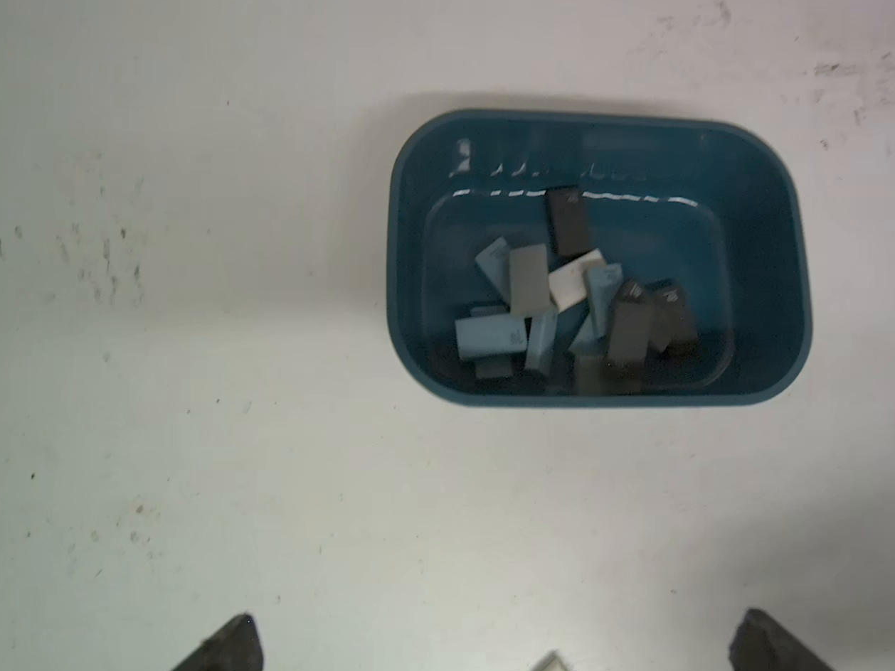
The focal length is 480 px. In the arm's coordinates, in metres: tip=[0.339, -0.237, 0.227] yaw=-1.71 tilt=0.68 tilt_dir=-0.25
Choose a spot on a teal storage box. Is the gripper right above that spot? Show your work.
Teal storage box: at (780, 278)
Spot straight below the gripper: (471, 526)
Offset right in the picture ≈ 0.190 m
Offset up in the picture ≈ 0.143 m
Picture right, in the arm's axes = (cos(yaw), sin(yaw)) = (cos(-1.71), sin(-1.71)) = (-0.139, -0.990)
Picture up, in the arm's axes = (-sin(yaw), cos(yaw)) = (0.990, -0.139)
Move = offset right · picture right + offset up · picture up = 0.190 · (-0.139, -0.990) + 0.143 · (0.990, -0.139) = (0.115, -0.208) m
New position = tip + move = (0.339, -0.237) + (0.115, -0.208) = (0.454, -0.445) m
Distance to move = √(0.115² + (-0.208)²) = 0.238 m
Lined up (within 0.02 m)? 0.238 ≥ 0.02, so no
